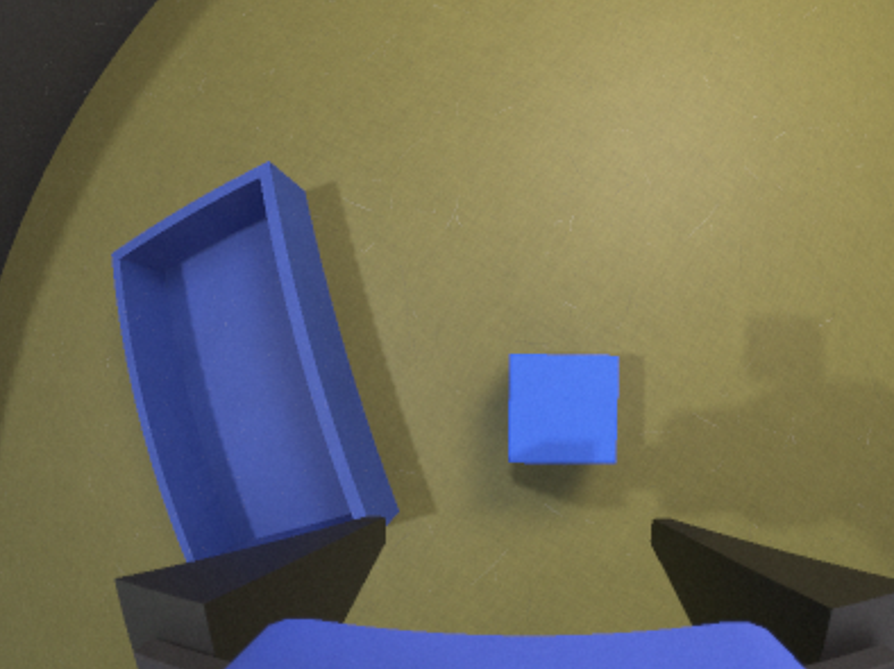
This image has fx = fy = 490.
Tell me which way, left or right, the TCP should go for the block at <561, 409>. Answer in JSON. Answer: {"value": "right"}
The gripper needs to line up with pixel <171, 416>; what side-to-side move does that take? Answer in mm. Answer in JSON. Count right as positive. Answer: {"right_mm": -189}
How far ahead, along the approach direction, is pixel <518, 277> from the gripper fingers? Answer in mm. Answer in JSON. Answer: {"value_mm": 90}
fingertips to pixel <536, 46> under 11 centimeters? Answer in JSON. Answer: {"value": false}
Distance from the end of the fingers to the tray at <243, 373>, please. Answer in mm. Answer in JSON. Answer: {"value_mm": 181}
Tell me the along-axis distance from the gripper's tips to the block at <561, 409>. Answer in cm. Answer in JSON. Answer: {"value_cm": 4.5}
